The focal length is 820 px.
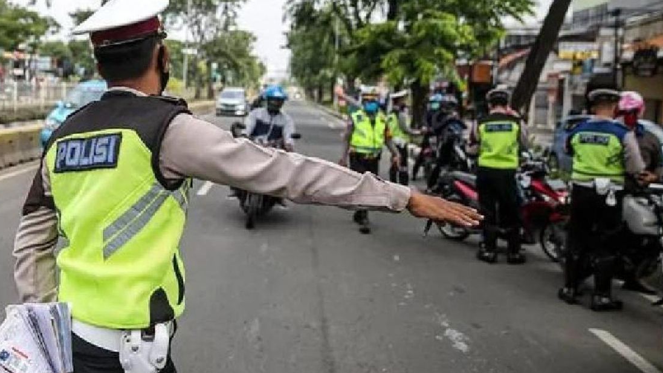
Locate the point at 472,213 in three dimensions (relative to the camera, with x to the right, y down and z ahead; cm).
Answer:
(38, 7, 219)

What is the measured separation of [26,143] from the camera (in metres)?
16.7

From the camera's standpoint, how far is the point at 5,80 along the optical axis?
34.2m

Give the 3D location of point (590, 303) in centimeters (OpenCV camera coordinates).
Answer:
(215, 97, 683)

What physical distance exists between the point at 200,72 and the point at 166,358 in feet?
234

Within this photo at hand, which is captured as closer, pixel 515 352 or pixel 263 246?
pixel 515 352

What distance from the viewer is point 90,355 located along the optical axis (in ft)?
7.10

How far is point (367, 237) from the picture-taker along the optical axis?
963cm

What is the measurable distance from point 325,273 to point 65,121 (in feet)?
17.7

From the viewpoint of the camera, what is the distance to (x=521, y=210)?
863cm

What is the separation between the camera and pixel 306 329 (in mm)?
5665

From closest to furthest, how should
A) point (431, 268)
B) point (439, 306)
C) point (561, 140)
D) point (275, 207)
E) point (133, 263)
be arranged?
point (133, 263), point (439, 306), point (431, 268), point (275, 207), point (561, 140)

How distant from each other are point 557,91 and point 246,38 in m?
42.0

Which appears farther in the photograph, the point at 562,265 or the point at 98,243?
the point at 562,265

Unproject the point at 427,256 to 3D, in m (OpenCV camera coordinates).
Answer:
(1.01, 0.74, 8.67)

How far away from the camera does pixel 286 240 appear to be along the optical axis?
9.16 m

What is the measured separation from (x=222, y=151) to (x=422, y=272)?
19.5ft

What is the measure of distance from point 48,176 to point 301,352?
3.15 metres

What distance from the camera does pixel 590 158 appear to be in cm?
660

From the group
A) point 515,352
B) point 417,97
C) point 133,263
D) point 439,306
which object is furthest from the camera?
point 417,97

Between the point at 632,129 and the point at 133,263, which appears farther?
the point at 632,129

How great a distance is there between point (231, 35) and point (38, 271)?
69.6m

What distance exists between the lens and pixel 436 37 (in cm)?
2479
